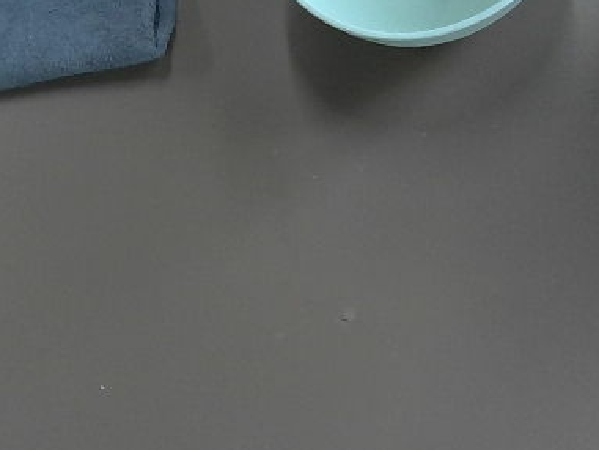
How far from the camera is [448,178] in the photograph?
327 millimetres

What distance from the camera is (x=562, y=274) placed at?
0.308 meters

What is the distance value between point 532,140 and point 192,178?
0.166 metres

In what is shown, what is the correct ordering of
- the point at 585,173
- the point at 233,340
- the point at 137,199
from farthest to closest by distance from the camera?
the point at 137,199
the point at 233,340
the point at 585,173

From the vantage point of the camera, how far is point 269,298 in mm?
350

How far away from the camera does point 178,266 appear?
14.44 inches

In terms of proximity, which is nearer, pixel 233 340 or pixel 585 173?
pixel 585 173

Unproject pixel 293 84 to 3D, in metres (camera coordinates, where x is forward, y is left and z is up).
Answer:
(0.355, 0.003, 0.069)

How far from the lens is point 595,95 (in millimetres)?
308

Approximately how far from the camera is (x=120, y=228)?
379mm

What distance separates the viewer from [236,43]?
0.367 m

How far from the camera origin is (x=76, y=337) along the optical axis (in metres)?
0.381

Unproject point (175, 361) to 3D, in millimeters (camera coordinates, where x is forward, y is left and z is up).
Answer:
(363, 60, -65)

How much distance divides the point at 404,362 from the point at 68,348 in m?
0.172

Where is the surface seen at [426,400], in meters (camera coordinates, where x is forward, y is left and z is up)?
(0.322, -0.056, -0.077)

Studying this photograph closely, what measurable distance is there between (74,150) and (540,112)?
23.8 cm

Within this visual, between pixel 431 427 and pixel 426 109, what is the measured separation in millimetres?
142

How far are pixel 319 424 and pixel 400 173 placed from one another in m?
0.119

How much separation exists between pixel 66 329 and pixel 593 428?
0.255m

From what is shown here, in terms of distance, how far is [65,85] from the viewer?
39.8 centimetres

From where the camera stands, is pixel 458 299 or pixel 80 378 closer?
pixel 458 299

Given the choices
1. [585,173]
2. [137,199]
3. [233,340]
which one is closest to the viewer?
[585,173]

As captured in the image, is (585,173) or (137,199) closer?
(585,173)
